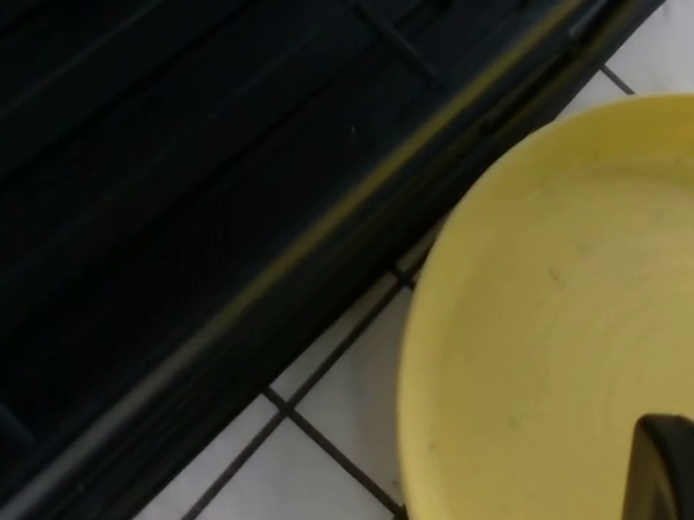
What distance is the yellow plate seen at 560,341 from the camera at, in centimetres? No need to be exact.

Approximately 26 centimetres.

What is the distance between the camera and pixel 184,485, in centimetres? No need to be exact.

Approximately 23 centimetres.

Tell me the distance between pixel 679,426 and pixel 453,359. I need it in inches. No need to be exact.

About 6 inches, straight-line.

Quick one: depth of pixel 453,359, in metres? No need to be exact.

0.25 metres, roughly.

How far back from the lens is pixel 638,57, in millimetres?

306 millimetres.

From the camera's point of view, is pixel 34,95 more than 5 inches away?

yes

